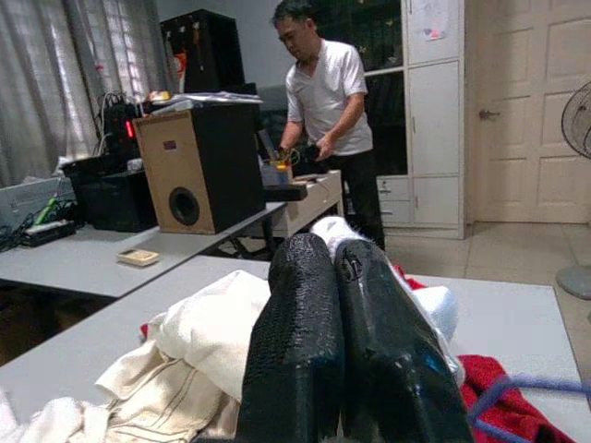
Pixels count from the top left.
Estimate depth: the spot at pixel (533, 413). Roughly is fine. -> Depth: 12in.
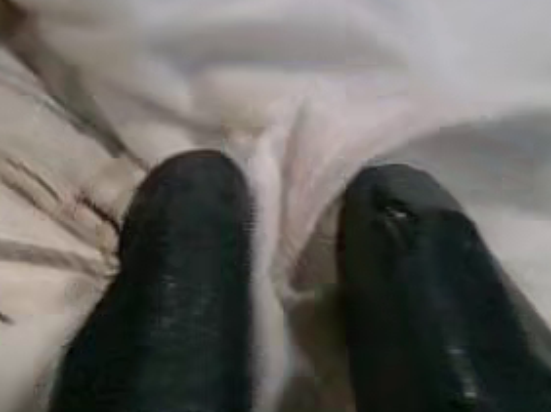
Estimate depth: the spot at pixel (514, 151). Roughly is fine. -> Depth: 5in.
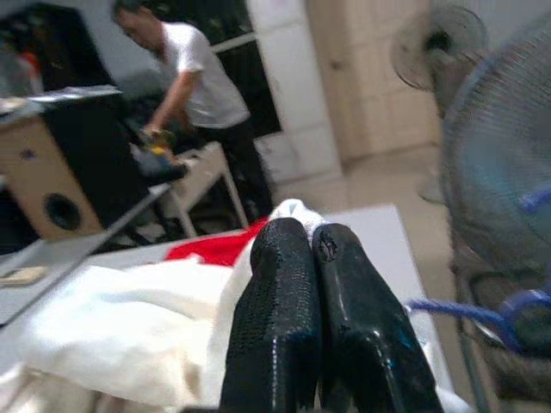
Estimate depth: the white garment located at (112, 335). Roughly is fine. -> Depth: 9in.
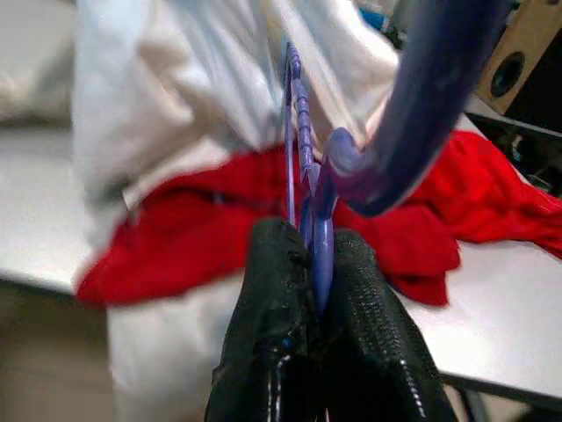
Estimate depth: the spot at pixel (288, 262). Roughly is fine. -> Depth: 3in.
